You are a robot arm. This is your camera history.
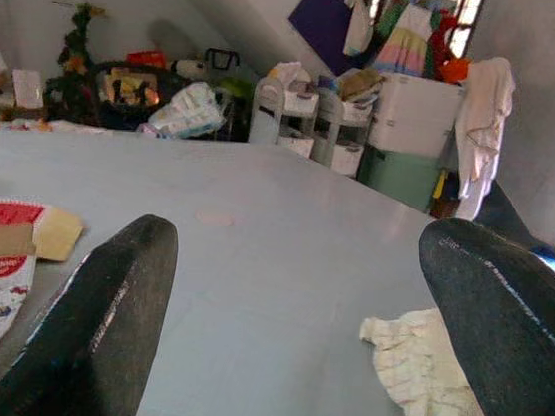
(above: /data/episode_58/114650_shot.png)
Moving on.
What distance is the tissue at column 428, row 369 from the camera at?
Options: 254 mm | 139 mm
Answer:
254 mm
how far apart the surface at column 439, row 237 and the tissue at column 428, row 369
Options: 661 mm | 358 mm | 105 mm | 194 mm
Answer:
194 mm
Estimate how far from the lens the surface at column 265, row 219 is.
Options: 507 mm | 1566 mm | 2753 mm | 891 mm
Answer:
507 mm
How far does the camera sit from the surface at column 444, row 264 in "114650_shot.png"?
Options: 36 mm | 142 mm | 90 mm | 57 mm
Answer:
90 mm
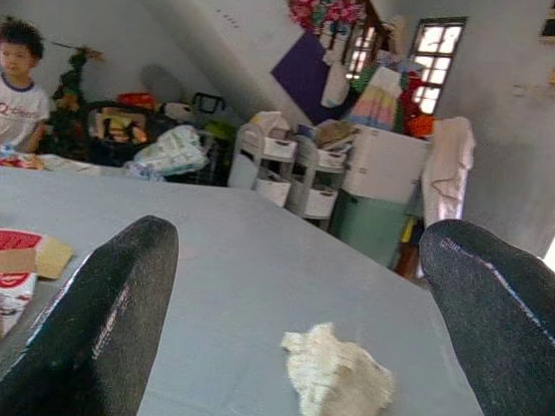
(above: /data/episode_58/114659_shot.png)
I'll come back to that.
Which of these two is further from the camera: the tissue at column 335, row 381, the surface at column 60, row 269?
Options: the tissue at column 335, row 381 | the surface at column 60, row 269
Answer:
the surface at column 60, row 269
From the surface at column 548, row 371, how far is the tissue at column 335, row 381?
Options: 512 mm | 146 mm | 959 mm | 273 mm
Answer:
273 mm
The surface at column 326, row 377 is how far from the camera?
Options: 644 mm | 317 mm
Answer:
317 mm
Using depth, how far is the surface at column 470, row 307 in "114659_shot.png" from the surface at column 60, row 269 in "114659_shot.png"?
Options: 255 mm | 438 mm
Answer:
438 mm
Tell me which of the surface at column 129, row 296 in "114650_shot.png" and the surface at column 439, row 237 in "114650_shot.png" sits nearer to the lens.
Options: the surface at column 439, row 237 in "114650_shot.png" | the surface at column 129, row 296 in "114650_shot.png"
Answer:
the surface at column 129, row 296 in "114650_shot.png"
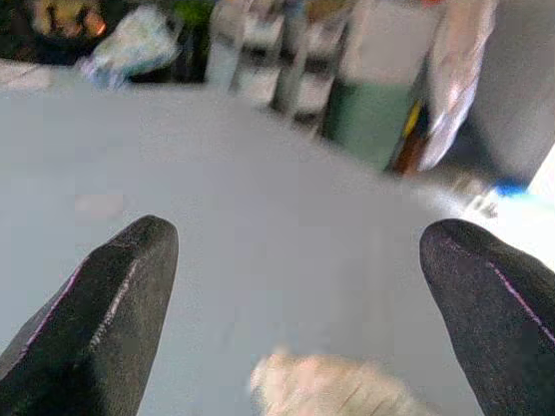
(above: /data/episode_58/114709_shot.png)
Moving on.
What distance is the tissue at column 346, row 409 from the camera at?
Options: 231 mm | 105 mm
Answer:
231 mm
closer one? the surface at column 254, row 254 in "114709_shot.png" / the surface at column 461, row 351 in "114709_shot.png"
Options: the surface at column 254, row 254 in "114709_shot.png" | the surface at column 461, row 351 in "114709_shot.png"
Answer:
the surface at column 461, row 351 in "114709_shot.png"
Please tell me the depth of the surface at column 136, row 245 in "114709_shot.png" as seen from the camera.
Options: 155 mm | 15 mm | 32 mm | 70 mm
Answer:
70 mm
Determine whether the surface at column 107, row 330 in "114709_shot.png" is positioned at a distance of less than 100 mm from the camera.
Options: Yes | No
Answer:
Yes
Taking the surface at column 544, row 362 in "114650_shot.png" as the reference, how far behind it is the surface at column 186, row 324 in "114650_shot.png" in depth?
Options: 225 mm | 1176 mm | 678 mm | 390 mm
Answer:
225 mm
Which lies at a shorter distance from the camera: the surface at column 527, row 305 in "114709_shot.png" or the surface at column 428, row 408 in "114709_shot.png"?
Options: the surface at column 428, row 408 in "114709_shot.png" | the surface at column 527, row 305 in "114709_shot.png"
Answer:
the surface at column 527, row 305 in "114709_shot.png"
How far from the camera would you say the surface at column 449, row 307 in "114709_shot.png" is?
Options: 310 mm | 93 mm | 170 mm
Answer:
93 mm
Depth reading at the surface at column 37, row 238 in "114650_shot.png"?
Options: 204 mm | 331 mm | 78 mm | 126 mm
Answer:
331 mm
